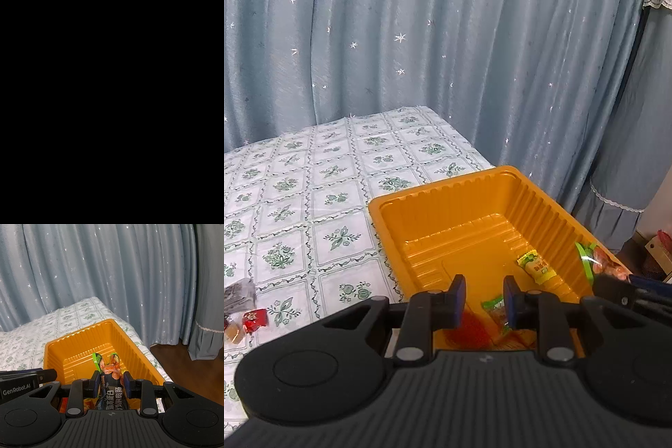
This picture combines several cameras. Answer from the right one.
If I drew a straight line from the red packet at (470, 327) to the orange tray at (458, 193), how long would it be? Tell me briefly.
=> My estimate is 172 mm.
Who is nearer to the camera, the yellow candy at (535, 267) or the green candy at (495, 307)? Tell me briefly.
=> The nearer one is the green candy.
What's the physical length of the yellow candy at (535, 267)? Tell me briefly.
=> I'd guess 47 mm.
How much distance separates the camera from the tablecloth at (303, 193)? Tell me briefly.
=> It's 357 mm away.
